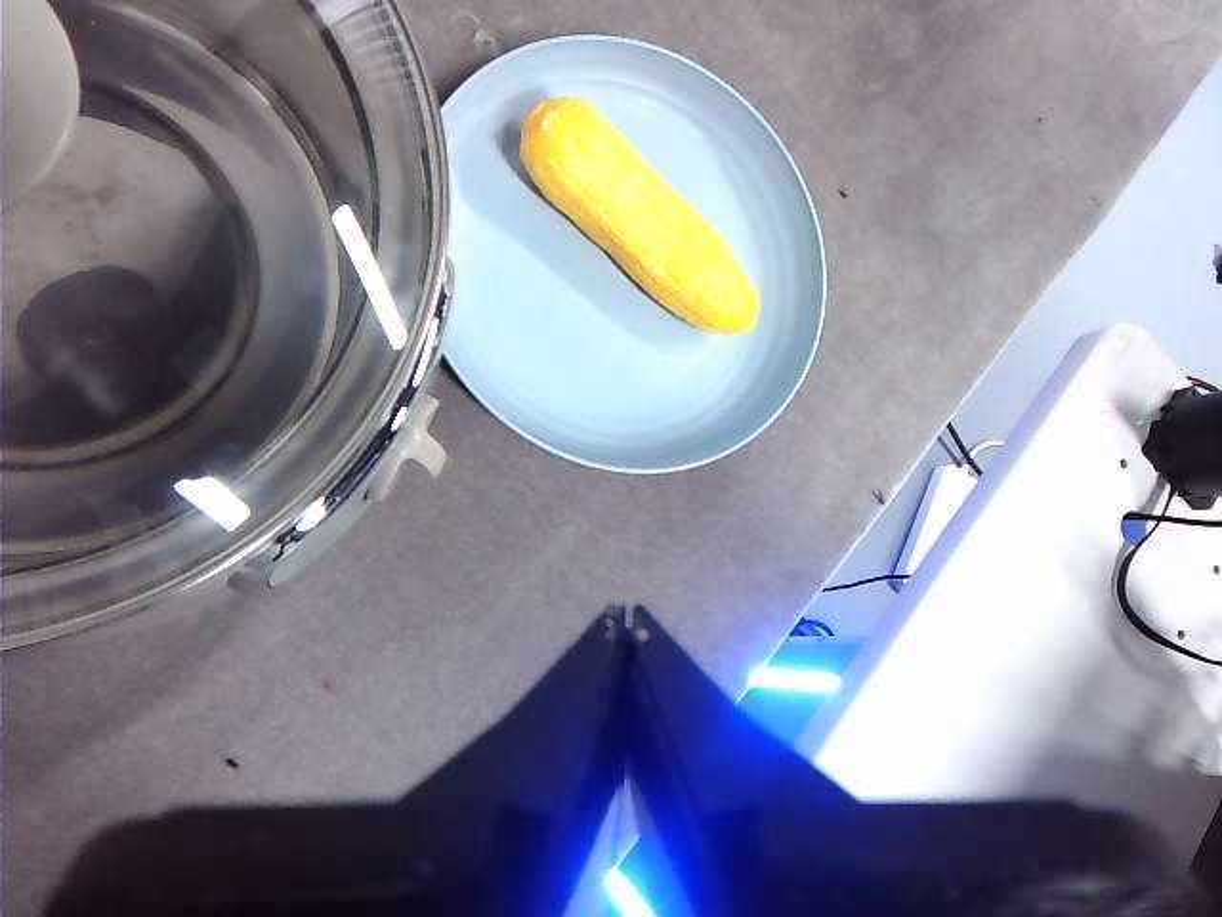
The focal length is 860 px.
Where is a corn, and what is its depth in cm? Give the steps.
Pixel: (638, 209)
Opposite edges: (530, 111), (748, 329)
Span in the image = sqrt((748 - 530)**2 + (329 - 111)**2) = 308 px
Real span ~ 13.6 cm
Distance from the camera = focal length * real span / span in the image = 860 * 13.6 / 308 = 38.0 cm
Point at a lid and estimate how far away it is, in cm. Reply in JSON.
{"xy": [191, 287], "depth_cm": 32.4}
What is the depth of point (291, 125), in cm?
31.0
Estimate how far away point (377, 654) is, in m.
0.355
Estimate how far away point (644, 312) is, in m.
0.405
